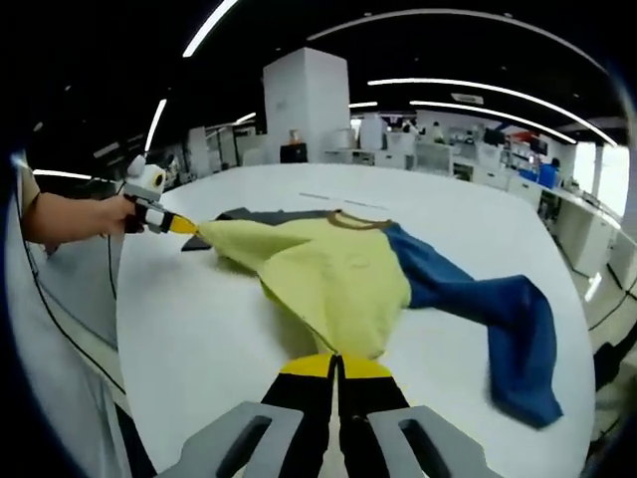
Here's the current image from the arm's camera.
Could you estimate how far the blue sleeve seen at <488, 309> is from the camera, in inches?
~6.7 in.
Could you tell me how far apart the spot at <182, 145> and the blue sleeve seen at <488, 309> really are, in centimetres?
~646.9 cm.
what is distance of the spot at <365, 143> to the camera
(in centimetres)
~239.8 cm.
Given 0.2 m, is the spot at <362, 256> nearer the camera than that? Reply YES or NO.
NO.
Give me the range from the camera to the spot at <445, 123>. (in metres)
~4.396 m.
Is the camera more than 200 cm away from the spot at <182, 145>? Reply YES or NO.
YES.
